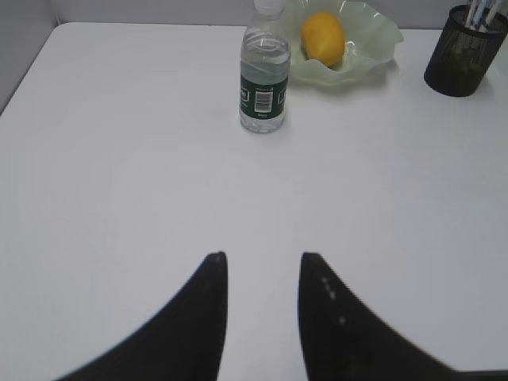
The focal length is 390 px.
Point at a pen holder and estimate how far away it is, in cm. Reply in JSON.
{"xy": [464, 53], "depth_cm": 53.7}
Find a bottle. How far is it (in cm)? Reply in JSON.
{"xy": [265, 45], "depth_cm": 43.2}
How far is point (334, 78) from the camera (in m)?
0.557
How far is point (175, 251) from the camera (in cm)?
38.5
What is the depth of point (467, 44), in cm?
52.7
